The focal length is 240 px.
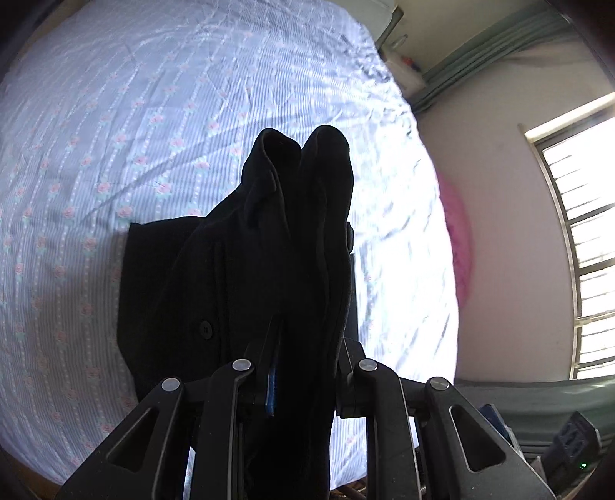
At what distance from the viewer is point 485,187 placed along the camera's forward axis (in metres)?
1.080

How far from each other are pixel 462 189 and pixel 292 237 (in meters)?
1.587

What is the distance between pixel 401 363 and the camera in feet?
1.373

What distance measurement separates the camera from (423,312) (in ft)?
1.571

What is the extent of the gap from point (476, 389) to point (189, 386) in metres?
1.569

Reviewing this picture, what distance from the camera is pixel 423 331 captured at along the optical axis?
47.0 cm

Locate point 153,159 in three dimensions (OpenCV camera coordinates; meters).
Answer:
(-0.228, -0.151, 0.278)

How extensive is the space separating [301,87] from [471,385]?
1652 mm

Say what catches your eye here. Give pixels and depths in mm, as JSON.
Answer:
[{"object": "blue flowered bedsheet", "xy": [115, 154], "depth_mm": 246}]

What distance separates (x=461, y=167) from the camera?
1217 millimetres

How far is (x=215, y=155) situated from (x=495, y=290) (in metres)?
1.453

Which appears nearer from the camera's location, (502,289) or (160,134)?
(160,134)

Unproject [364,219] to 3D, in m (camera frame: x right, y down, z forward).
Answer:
(0.117, -0.076, 0.443)

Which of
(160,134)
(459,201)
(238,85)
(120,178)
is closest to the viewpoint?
(120,178)

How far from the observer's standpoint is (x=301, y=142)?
0.411 meters

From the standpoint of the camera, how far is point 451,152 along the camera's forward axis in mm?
1277

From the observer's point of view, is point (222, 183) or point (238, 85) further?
point (238, 85)

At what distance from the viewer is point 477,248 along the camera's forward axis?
114.1 centimetres
